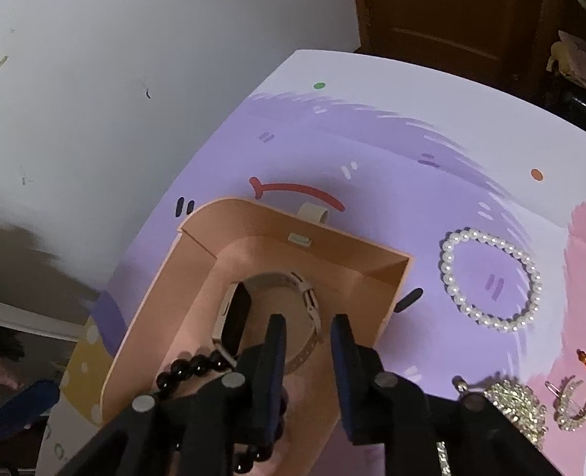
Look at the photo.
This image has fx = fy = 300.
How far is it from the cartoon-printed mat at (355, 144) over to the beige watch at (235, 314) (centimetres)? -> About 16.4 cm
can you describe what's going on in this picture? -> a black gripper is reaching over an open peach-coloured box with some accessories in it. the box sits on a colourful surface with white, purple and pink areas. a few more bits of jewellery are lying to the right.
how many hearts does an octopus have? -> three
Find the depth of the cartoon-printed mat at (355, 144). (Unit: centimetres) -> About 23.6 cm
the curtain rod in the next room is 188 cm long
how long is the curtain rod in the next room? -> 188 cm
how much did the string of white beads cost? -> can't tell from the photo
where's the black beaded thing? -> it's in the peach-coloured box, next to the watch.
